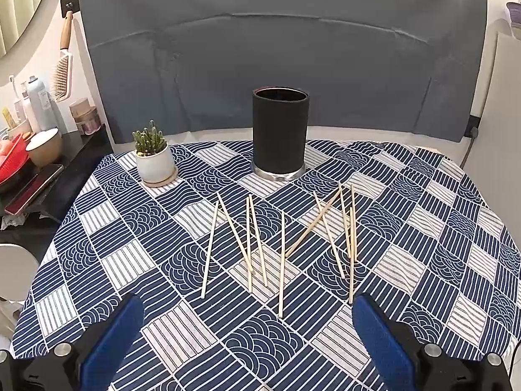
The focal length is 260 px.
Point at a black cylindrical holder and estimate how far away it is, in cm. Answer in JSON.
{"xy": [278, 109], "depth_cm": 40.9}
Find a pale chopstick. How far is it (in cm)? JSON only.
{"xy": [290, 251], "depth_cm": 37.5}
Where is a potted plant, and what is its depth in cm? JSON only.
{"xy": [155, 162], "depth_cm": 46.3}
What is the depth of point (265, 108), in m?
0.418
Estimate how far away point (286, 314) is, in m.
0.308
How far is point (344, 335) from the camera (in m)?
0.279
